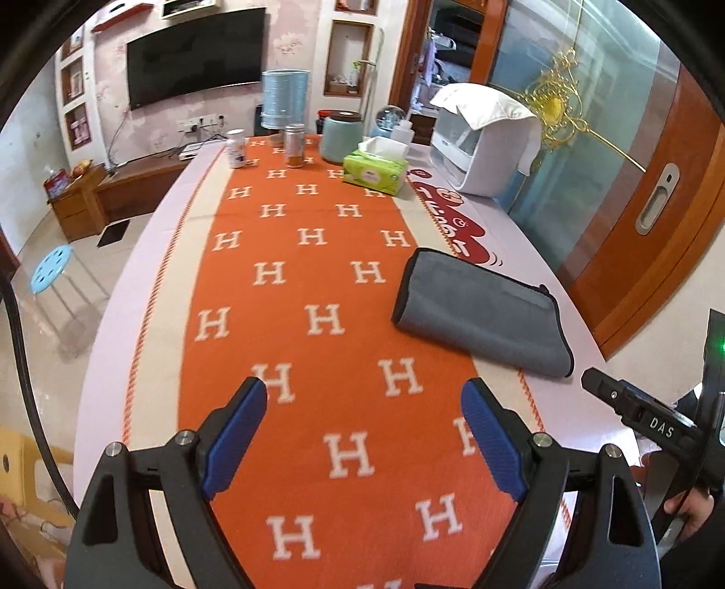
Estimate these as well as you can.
When the teal canister @ (341, 139) and the grey towel @ (480, 313) are compared by distance to the camera, the closer is the grey towel.
When the white bottle @ (236, 147) and the cloth @ (486, 106) are compared by distance to the camera, the closer is the cloth.
When the surface at (252, 372) and the green tissue box @ (375, 171) are compared by distance to the camera, the closer is the surface at (252, 372).
When the jar @ (295, 146) and the surface at (188, 343) are compared by distance to the camera, the closer is the surface at (188, 343).
When the surface at (563, 435) and the surface at (469, 87) are compared by distance to the camera, the closer is the surface at (563, 435).
When the surface at (174, 323) and the surface at (442, 275) are compared by distance to the camera, the closer is the surface at (174, 323).
